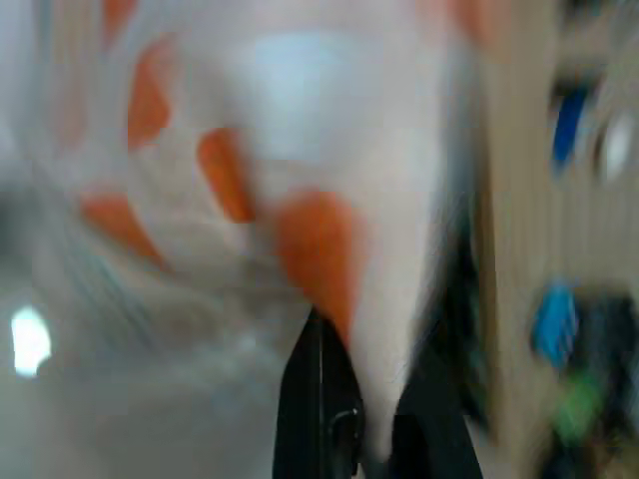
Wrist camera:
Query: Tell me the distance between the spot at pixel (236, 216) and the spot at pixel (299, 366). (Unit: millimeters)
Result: Approximately 37mm
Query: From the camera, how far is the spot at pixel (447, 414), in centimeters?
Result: Approximately 6.3cm
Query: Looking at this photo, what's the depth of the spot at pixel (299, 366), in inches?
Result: Approximately 2.8in
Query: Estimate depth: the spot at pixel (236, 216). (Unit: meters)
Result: Approximately 0.091m
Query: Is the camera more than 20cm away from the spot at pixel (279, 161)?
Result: Nope
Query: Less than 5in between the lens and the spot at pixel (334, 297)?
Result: Yep
